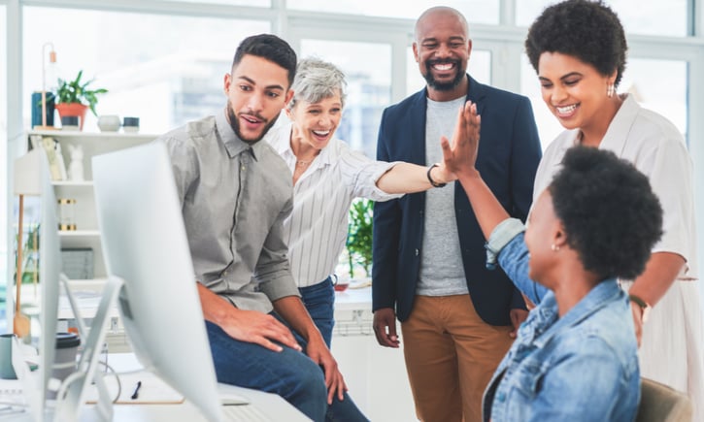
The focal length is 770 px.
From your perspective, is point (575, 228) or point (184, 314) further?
point (575, 228)

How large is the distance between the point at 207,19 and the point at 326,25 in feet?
2.63

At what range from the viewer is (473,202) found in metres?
1.85

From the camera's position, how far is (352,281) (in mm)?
4230

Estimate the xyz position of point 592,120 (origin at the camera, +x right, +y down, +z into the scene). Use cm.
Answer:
(56, -21, 179)

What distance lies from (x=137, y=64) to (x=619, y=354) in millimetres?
4464

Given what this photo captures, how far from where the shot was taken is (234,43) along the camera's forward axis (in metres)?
5.20

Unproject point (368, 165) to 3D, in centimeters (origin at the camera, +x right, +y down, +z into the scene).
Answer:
(5, -14, 244)

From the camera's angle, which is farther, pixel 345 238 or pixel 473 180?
pixel 345 238

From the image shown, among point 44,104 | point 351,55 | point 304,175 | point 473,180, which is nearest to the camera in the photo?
point 473,180

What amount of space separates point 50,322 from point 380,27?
14.7 feet

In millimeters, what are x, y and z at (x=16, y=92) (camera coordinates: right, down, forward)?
(-2072, -730, 4758)

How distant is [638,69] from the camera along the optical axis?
601 cm

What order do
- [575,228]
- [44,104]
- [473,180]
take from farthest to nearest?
[44,104], [473,180], [575,228]

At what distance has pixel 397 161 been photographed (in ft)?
8.14

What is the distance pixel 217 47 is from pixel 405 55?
51.3 inches

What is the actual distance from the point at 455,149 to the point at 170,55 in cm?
358

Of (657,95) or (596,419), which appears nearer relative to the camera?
(596,419)

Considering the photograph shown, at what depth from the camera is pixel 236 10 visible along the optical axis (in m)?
5.08

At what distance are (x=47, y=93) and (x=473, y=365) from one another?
3.24m

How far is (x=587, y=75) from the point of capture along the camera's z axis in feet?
5.81

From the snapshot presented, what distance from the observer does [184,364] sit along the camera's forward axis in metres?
1.07

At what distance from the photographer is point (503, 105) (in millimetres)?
2467
